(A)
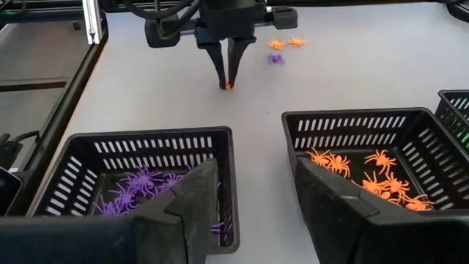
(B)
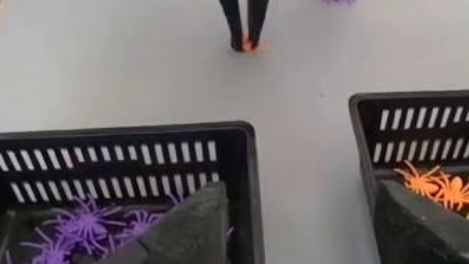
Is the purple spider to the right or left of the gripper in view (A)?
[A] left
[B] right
[A] left
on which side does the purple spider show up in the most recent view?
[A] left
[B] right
[A] left
